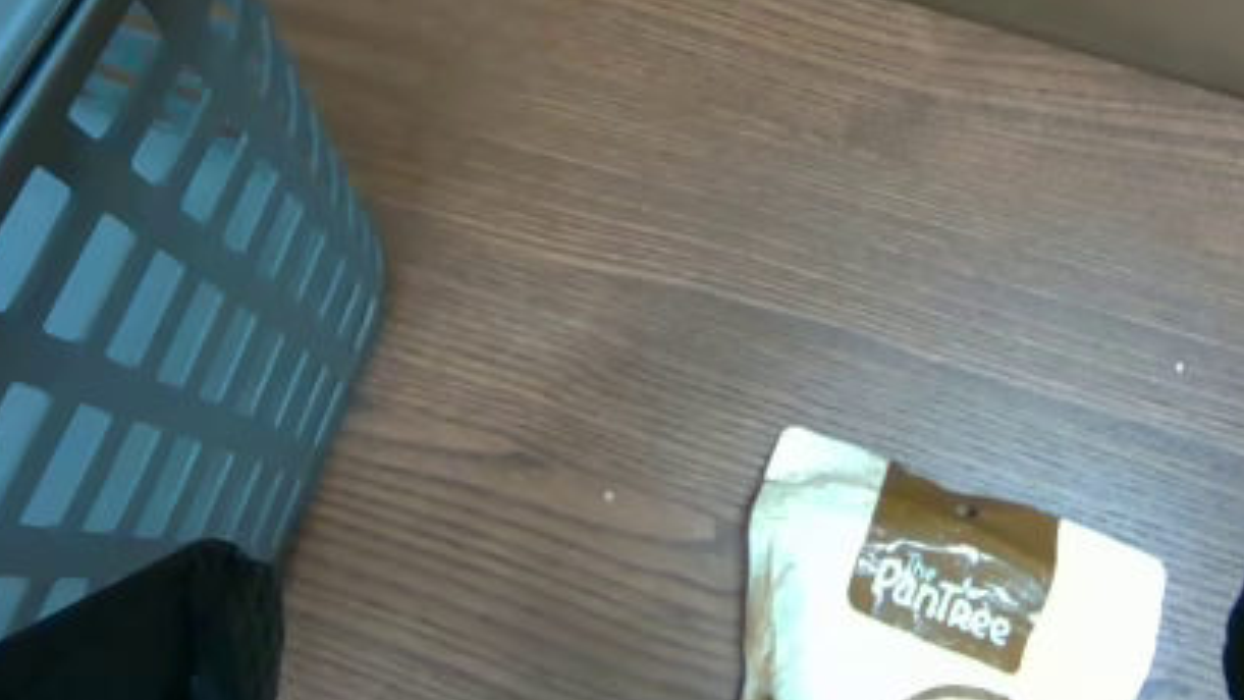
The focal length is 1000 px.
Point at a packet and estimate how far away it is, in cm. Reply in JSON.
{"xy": [955, 615], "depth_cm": 36.1}
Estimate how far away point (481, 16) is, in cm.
46.9
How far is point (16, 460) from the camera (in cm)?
18.9
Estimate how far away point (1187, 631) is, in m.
0.378
